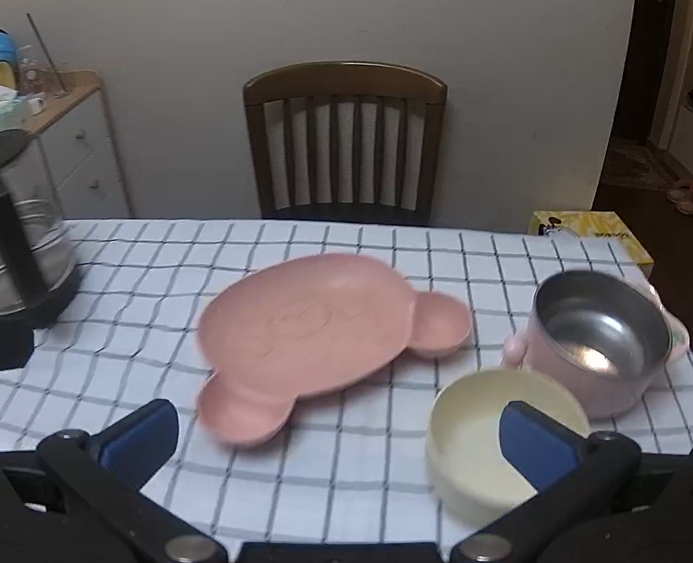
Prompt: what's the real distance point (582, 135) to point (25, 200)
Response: approx. 117.3 cm

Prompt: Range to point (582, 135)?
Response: approx. 110.7 cm

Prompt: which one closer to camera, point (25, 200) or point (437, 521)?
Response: point (437, 521)

